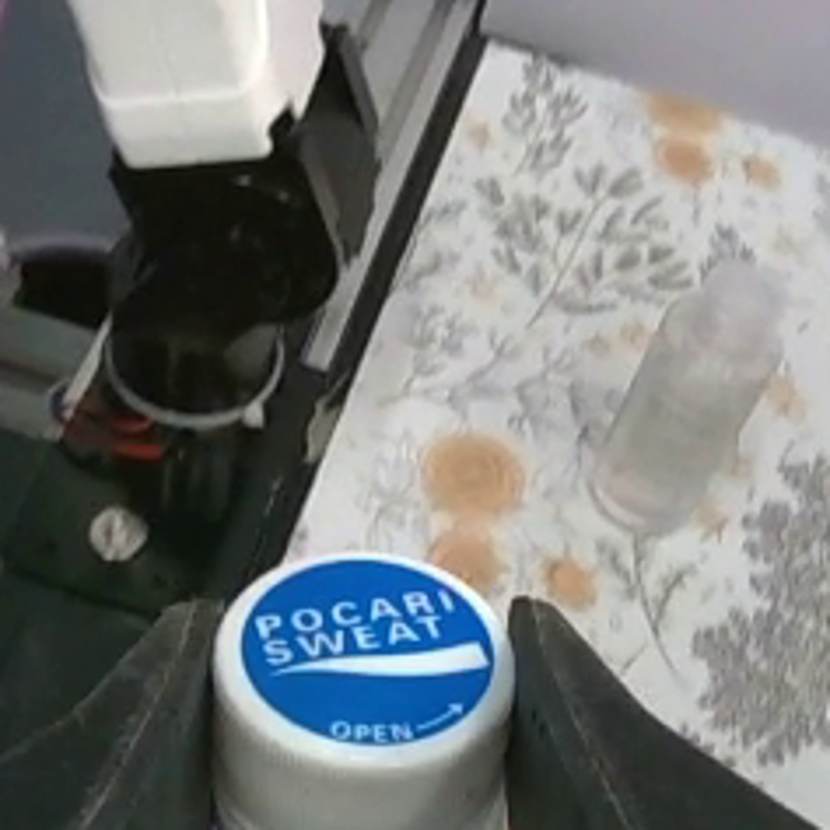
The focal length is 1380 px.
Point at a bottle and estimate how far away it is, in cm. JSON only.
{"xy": [716, 348], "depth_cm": 44.0}
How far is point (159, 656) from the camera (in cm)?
12.5
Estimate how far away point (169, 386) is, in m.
0.483
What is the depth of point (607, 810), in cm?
9.0
